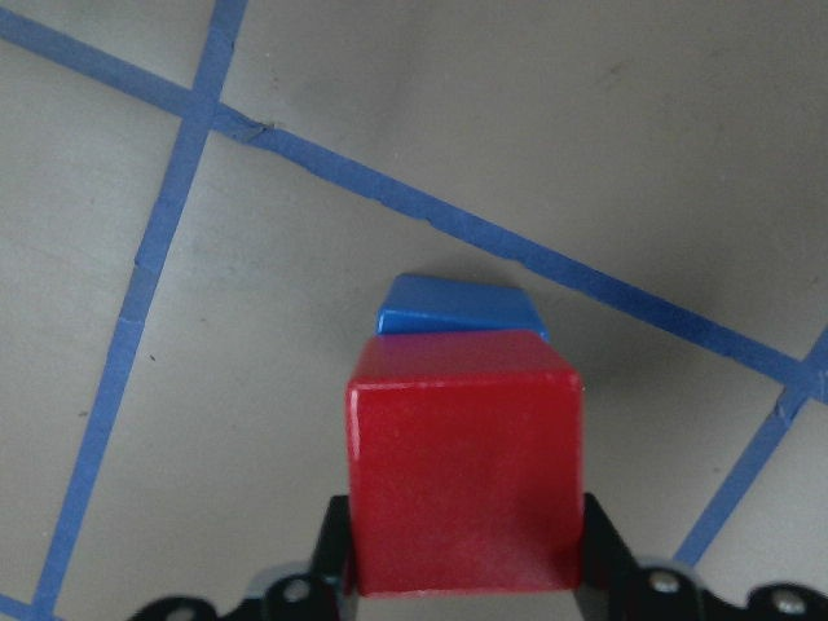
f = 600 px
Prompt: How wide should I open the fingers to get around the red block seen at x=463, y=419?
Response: The span of the red block seen at x=463, y=419 from edge to edge is 0.049m.

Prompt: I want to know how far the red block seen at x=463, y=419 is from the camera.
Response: In camera coordinates, the red block seen at x=463, y=419 has a depth of 0.127m.

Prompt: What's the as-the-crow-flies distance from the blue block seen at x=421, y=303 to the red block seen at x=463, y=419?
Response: The blue block seen at x=421, y=303 and the red block seen at x=463, y=419 are 0.061m apart.

